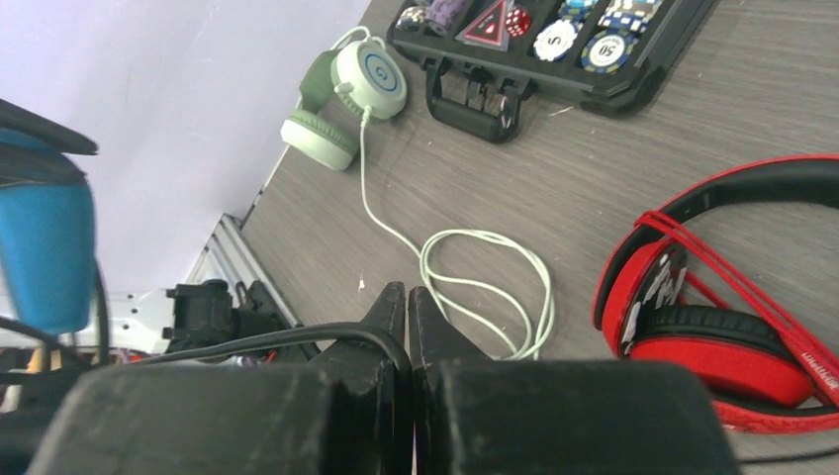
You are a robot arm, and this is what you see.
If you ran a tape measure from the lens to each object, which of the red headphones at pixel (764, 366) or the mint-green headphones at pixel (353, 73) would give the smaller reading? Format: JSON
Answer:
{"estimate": "the red headphones"}
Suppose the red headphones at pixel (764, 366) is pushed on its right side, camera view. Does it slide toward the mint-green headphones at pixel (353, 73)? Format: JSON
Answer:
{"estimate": "yes"}
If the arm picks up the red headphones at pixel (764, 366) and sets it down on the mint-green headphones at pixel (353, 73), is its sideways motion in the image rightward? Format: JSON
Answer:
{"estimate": "no"}
